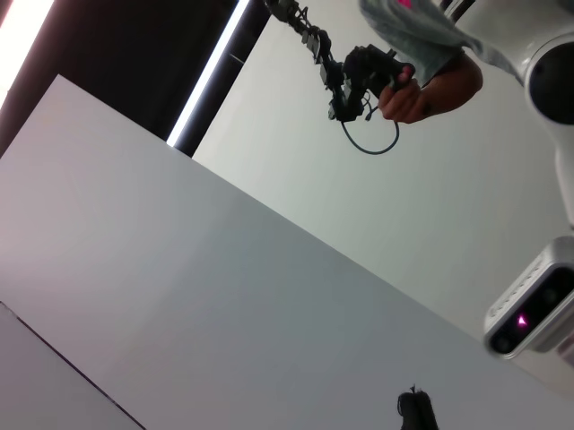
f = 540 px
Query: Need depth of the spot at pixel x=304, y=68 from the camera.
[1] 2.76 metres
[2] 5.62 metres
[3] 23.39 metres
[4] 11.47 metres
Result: 1
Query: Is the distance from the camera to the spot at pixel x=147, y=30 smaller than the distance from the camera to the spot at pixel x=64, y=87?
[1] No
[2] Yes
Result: 1
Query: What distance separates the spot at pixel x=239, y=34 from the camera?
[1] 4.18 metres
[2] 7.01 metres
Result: 1
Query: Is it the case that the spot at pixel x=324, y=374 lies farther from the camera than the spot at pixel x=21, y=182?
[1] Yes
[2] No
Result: 2
